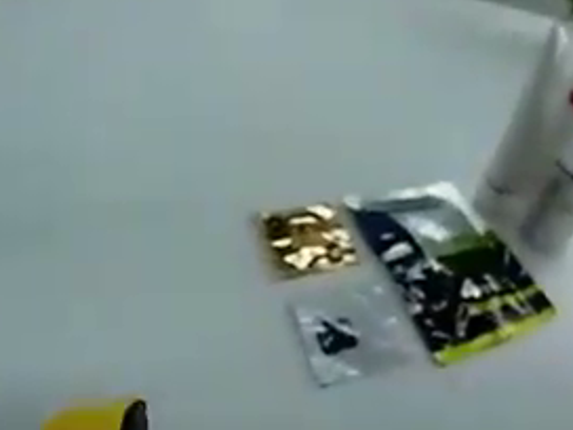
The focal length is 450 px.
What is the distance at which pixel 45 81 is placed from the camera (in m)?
0.457

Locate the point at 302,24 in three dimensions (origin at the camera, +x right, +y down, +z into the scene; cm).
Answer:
(1.6, -31.9, 70.4)

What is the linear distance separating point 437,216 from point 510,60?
2.071 ft

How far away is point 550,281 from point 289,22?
577mm

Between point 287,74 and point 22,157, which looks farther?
point 287,74

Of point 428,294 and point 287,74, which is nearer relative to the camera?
point 428,294

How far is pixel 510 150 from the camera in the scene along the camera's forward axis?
328 millimetres

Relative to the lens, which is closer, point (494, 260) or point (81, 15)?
point (494, 260)

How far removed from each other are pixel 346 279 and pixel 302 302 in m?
0.038

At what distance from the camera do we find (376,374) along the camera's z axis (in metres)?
0.248

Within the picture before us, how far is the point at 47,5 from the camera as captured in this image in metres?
0.661

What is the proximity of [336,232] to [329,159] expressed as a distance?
97 mm

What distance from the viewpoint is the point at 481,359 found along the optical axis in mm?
260

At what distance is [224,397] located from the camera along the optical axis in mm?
227

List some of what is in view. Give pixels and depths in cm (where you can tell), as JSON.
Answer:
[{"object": "white table", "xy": [131, 178], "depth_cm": 35.1}, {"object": "clear packet", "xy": [346, 334]}, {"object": "gold packet", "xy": [308, 241], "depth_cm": 32.5}]

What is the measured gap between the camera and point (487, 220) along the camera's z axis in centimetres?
36.6

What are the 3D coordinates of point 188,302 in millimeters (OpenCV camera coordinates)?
(-63, 54, 272)

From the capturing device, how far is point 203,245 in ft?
1.014
